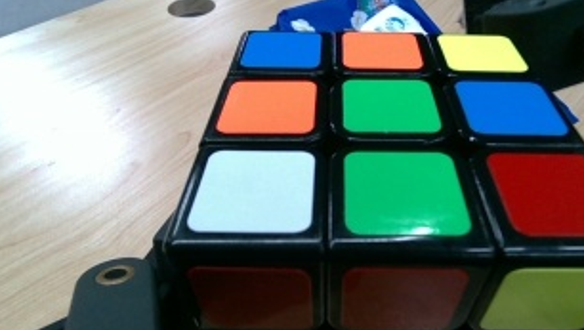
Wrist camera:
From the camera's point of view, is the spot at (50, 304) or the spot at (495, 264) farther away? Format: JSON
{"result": "spot at (50, 304)"}
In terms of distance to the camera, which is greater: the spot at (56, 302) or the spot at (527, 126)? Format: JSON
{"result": "spot at (56, 302)"}
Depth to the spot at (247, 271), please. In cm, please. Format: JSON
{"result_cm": 6.3}
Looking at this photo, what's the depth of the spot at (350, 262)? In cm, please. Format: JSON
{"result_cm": 6.0}
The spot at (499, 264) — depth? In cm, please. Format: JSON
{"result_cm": 5.8}
